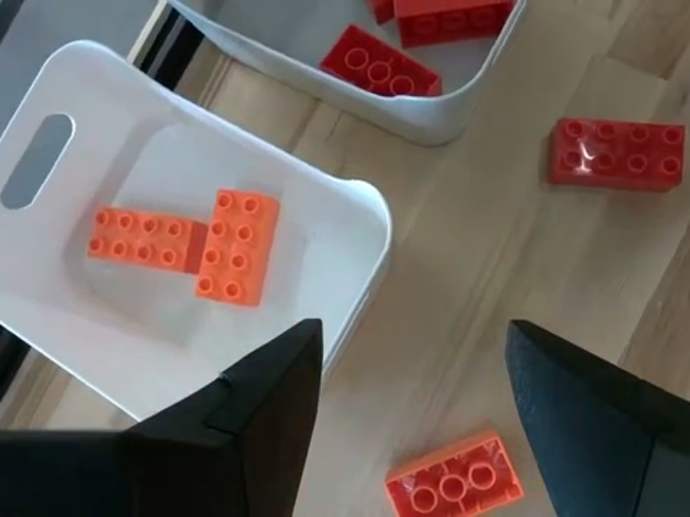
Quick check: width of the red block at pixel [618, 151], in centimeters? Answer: About 3.6 centimeters, judging by the image.
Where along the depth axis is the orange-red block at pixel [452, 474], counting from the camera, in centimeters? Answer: Estimated at 23.3 centimeters.
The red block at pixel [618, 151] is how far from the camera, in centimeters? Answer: I'd say 24.1 centimeters.
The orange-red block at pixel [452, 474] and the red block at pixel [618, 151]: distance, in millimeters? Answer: 187 millimeters
